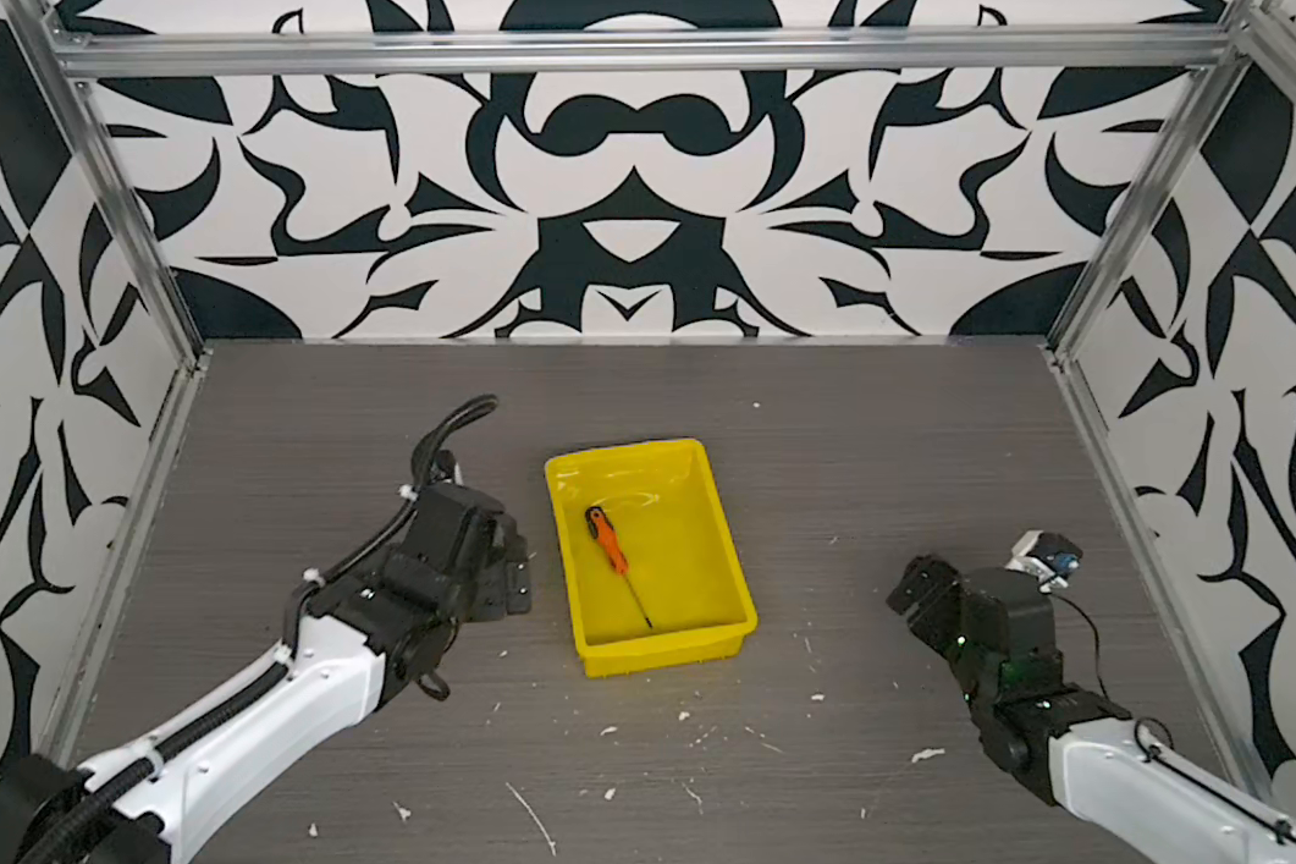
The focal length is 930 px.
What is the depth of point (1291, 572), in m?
0.875
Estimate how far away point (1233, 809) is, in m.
0.510
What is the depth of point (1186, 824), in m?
0.517
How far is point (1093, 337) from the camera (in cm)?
123.3
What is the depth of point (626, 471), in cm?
108.4
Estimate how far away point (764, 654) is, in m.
0.948
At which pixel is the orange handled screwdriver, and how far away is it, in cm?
(595, 521), 103.0 cm
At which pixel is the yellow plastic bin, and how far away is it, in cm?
(652, 574), 101.9 cm
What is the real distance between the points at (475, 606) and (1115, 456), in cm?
87.3
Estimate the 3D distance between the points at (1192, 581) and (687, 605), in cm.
56.7
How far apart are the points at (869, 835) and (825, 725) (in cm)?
10.9
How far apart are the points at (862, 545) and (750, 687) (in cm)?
22.4
